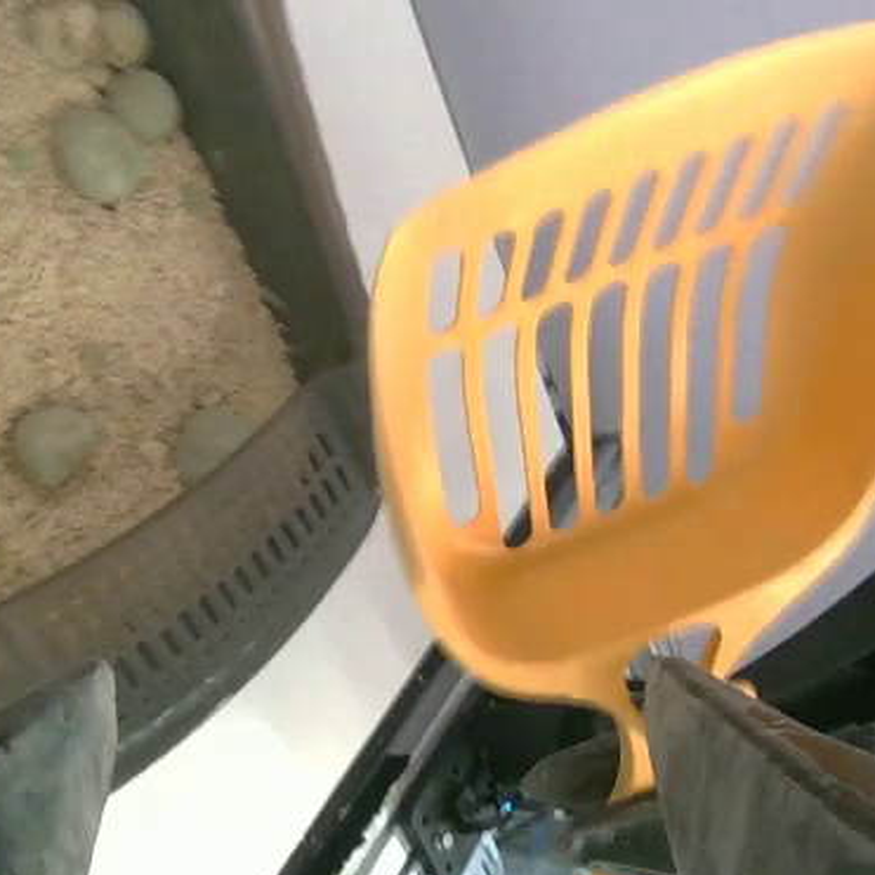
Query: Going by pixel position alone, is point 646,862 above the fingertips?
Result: No.
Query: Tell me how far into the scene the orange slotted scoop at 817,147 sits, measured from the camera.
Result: 0.149 m.
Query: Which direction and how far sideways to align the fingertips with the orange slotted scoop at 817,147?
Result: Right: 0.073 m.
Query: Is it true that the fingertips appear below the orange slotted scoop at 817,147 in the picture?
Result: Yes.
